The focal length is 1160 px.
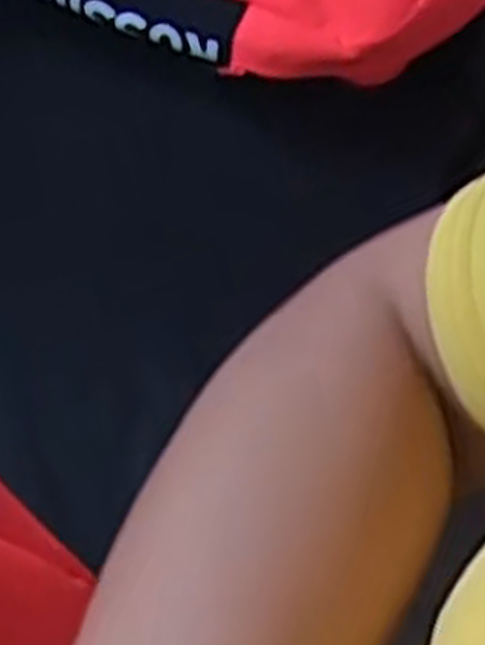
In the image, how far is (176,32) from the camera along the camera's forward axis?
84.0cm

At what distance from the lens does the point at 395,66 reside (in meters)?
0.858

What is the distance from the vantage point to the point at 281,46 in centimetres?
82.3

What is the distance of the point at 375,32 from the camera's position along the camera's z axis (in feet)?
2.677

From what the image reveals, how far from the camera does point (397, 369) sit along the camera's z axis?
322 mm

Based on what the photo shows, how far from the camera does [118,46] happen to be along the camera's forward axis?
86.9 centimetres

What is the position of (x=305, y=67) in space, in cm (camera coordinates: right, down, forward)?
(4.6, -18.5, 83.5)

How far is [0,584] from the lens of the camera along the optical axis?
0.479 metres

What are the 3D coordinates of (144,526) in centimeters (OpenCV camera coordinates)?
(-2.5, 5.2, 30.2)

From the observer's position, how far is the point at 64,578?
0.525m

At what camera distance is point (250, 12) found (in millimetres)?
820
